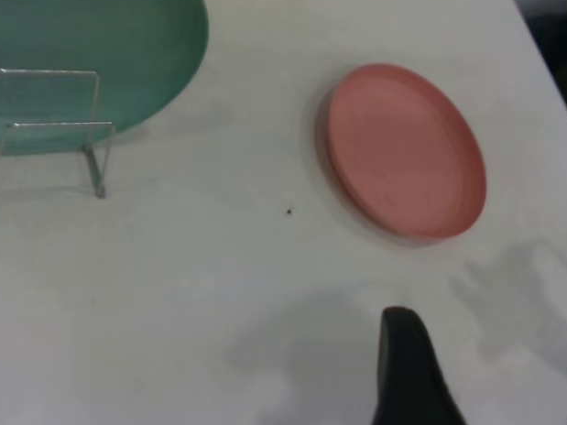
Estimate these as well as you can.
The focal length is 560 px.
Who's closer to the camera, the point at column 519, row 350 or the point at column 110, row 188?
It's the point at column 110, row 188.

Who's closer to the camera, the point at column 333, row 65 or the point at column 2, row 280?
It's the point at column 2, row 280.

Who's closer to the camera, the point at column 396, row 296 or the point at column 336, row 397?
It's the point at column 336, row 397.

Tell me how far into the scene the point at column 495, row 384 sits, measured from the camera.
That's 37.5cm.

how far is the point at column 396, row 296 from the point at column 495, row 384 in real life
About 9.3cm apart.

The point at column 333, row 65 from the point at column 110, row 188, distance?
It comes to 19.3cm.

